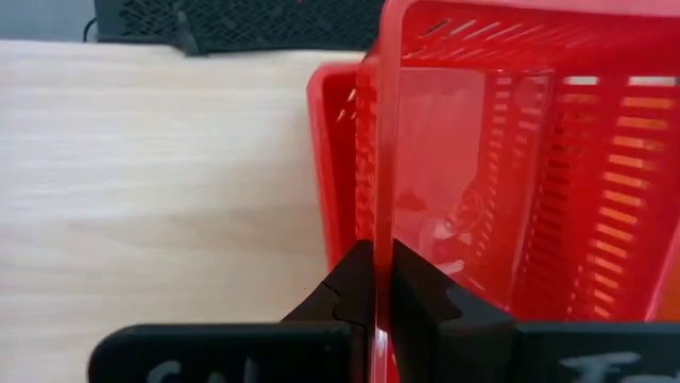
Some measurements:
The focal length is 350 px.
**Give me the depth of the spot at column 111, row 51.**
around 11.2 in

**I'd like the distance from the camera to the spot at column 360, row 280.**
around 3.0 in

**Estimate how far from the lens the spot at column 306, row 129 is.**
around 13.0 in

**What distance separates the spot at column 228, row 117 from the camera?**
around 12.3 in

